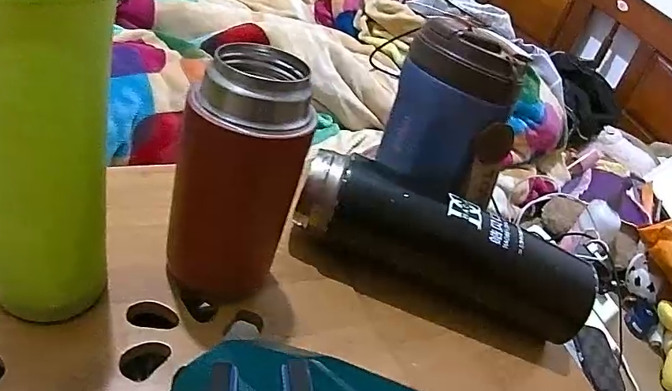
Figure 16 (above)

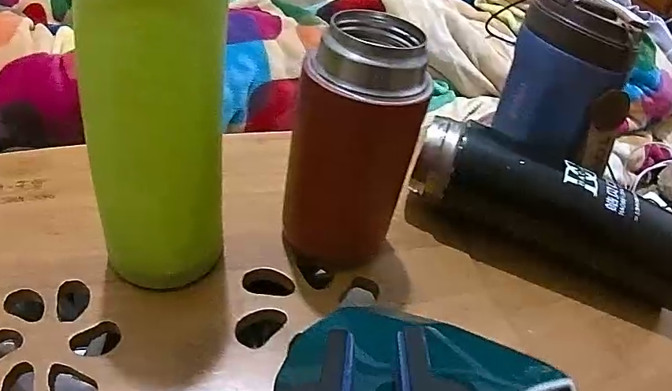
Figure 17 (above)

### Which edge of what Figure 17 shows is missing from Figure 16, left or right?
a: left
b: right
a

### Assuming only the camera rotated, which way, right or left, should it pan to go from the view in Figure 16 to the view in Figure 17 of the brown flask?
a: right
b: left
b

